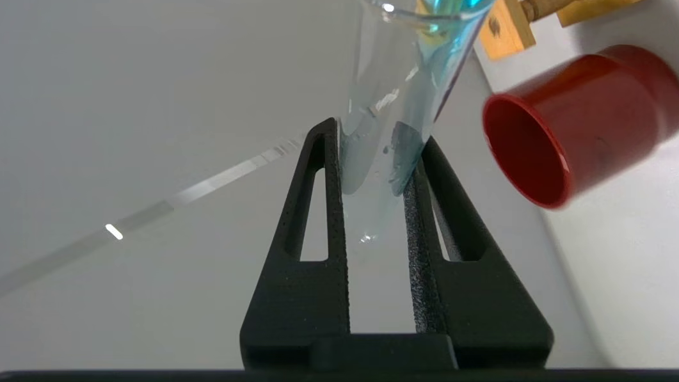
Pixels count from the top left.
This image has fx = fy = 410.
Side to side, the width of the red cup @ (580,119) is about 7.3 cm.
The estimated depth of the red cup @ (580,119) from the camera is 22.8 cm.
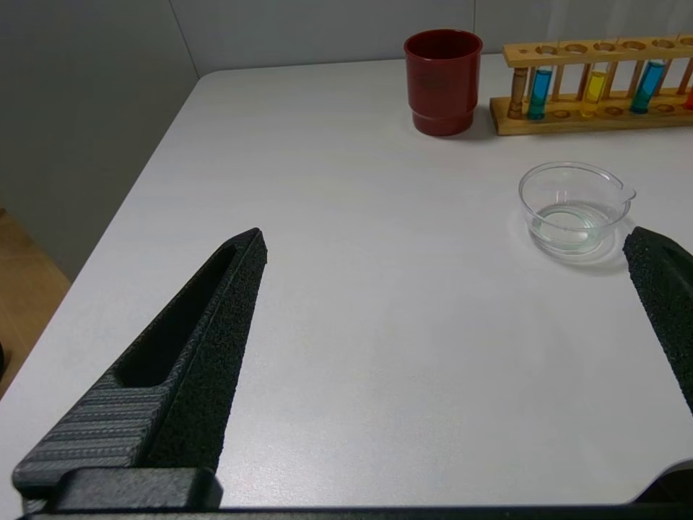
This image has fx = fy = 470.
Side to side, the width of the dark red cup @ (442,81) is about 7.5 cm.
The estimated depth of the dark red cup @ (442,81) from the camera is 46.9 cm.
